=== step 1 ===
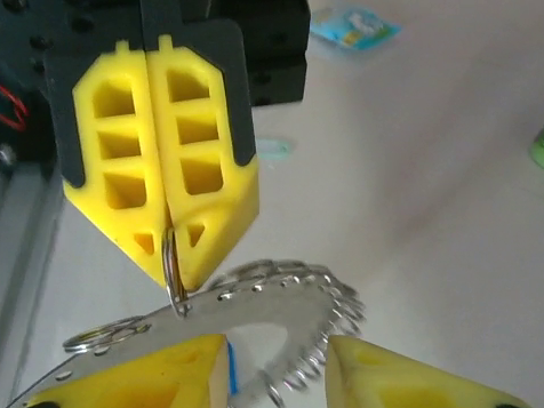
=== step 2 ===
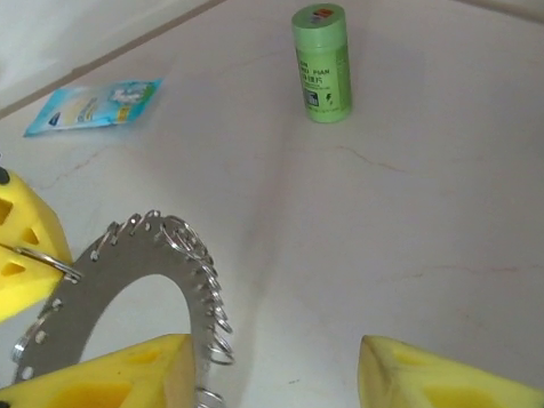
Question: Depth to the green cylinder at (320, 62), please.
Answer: 415 mm

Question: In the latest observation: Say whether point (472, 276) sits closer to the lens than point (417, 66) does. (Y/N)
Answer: Y

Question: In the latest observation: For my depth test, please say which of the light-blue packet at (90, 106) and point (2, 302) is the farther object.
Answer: the light-blue packet at (90, 106)

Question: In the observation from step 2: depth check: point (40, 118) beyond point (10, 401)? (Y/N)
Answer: Y

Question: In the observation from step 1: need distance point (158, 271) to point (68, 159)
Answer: 36 mm

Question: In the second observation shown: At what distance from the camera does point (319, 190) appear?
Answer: 410 mm

